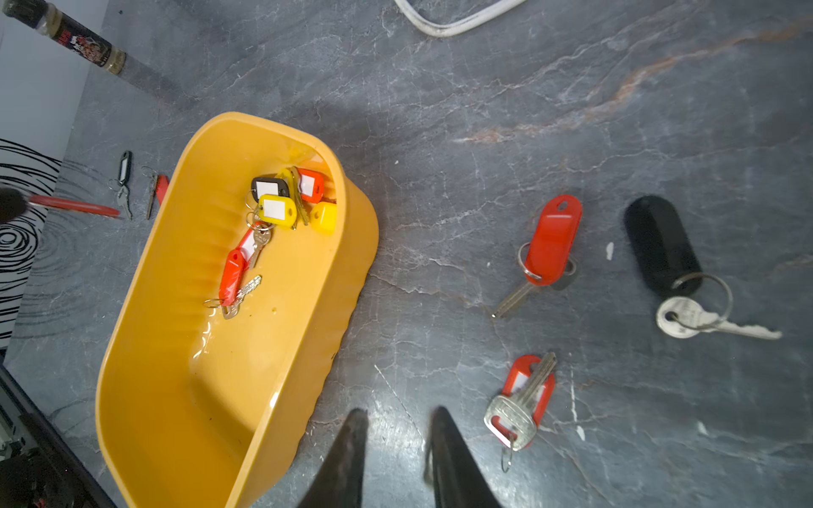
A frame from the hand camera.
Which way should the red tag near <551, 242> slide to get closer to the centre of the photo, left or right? left
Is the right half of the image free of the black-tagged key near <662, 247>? no
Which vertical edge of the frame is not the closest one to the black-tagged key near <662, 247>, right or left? left
